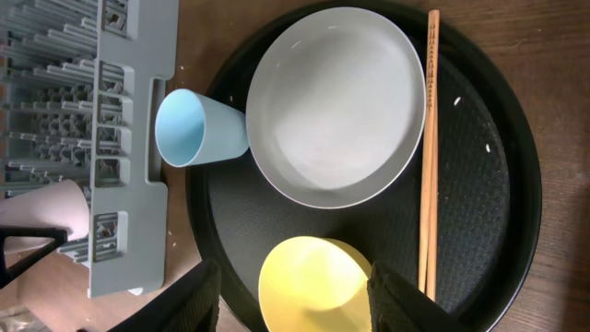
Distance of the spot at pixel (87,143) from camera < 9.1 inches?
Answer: No
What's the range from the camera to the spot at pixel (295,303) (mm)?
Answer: 300 millimetres or so.
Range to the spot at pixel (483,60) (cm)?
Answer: It's 21.5 centimetres away.
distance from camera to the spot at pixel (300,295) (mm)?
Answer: The camera is 306 millimetres from the spot at pixel (300,295).
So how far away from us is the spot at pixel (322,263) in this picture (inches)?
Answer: 11.5 inches from the camera.
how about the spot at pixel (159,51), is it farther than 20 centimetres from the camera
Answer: Yes
